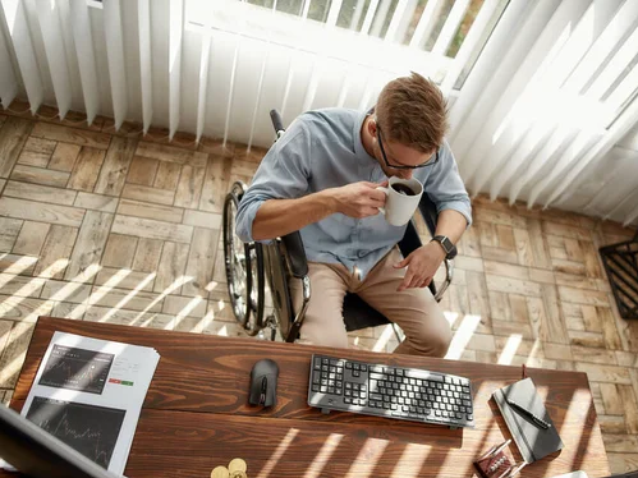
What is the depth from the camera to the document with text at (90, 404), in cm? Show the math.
Opposite edges: (152, 347), (113, 473)
Actual size across the line of sight ≈ 27.5 cm
Size in pixels = √((152 − 113)² + (473 − 347)²) = 132 px
Focal length ≈ 590 px
Depth = focal length × actual size ÷ size in pixels = 590 × 27.5 ÷ 132 = 122.9 cm
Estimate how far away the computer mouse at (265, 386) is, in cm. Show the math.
Opposite edges: (266, 358), (262, 408)
Actual size across the line of sight ≈ 11.5 cm
Size in pixels = √((266 − 262)² + (408 − 358)²) = 50 px
Depth = focal length × actual size ÷ size in pixels = 590 × 11.5 ÷ 50 = 135.7 cm
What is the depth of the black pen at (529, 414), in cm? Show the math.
Opposite edges: (506, 401), (549, 428)
Actual size across the line of sight ≈ 13.3 cm
Size in pixels = √((549 − 506)² + (428 − 401)²) = 51 px
Depth = focal length × actual size ÷ size in pixels = 590 × 13.3 ÷ 51 = 153.9 cm
